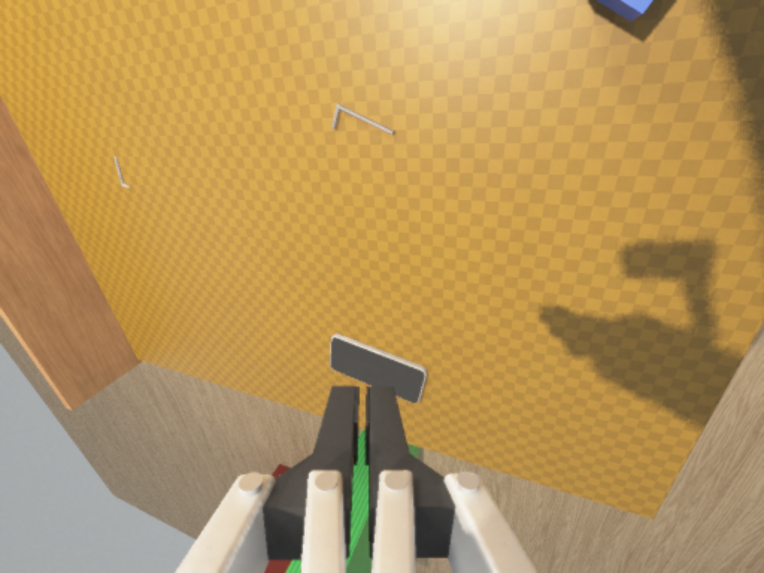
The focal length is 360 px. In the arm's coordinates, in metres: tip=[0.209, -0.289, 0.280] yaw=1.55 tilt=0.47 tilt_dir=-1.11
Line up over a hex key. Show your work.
Hex key: pixel (360, 117)
Spot straight below the gripper: (490, 183)
Error right in the image ≈ -0.134 m
Error up in the image ≈ 0.047 m
Image right, in the arm's axes = (cos(yaw), sin(yaw)) = (cos(1.55), sin(1.55)) = (0.021, 1.000)
Image up, in the arm's axes = (-sin(yaw), cos(yaw)) = (-1.000, 0.021)
Move = error right * image right + error up * image up = -0.134 * (0.021, 1.000) + 0.047 * (-1.000, 0.021) = (-0.050, -0.133) m
Goal = tip + move = (0.209, -0.289) + (-0.050, -0.133) = (0.159, -0.422) m
Length of the move = sqrt((-0.050)^2 + (-0.133)^2) = 0.142 m
Lined up before moving (within 0.02 m)? 0.142 >= 0.02, so no
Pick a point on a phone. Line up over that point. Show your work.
Phone: pixel (378, 367)
Spot straight below the gripper: (490, 183)
Error right in the image ≈ -0.100 m
Error up in the image ≈ -0.274 m
Image right, in the arm's axes = (cos(yaw), sin(yaw)) = (cos(1.55), sin(1.55)) = (0.021, 1.000)
Image up, in the arm's axes = (-sin(yaw), cos(yaw)) = (-1.000, 0.021)
Move = error right * image right + error up * image up = -0.100 * (0.021, 1.000) + (-0.274) * (-1.000, 0.021) = (0.272, -0.106) m
Goal = tip + move = (0.209, -0.289) + (0.272, -0.106) = (0.481, -0.395) m
Length of the move = sqrt(0.272^2 + (-0.106)^2) = 0.292 m
Lined up before moving (within 0.02 m)? 0.292 >= 0.02, so no
